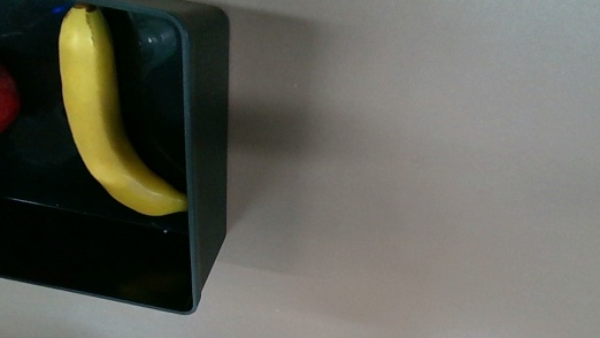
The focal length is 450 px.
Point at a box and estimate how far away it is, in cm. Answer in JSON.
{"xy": [48, 227], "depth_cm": 44.0}
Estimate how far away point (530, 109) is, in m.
0.35
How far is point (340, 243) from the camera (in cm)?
44.2
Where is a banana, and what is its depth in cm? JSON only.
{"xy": [107, 152], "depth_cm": 37.8}
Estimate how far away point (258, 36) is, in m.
0.35
